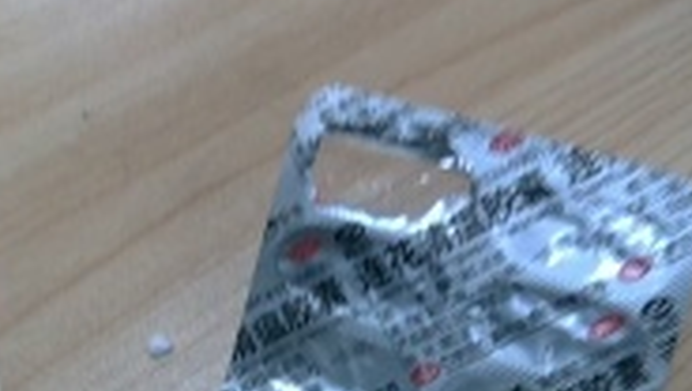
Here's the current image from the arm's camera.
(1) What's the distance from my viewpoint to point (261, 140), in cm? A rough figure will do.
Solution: It's 14 cm away.
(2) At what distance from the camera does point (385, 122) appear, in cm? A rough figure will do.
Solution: 11 cm.
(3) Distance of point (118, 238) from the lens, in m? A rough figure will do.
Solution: 0.13 m from the camera.
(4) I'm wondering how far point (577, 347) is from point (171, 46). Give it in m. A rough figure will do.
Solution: Roughly 0.09 m in a straight line.
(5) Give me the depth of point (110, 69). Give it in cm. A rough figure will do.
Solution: The camera is 15 cm from point (110, 69).
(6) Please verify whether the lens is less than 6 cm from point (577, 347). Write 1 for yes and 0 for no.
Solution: 0
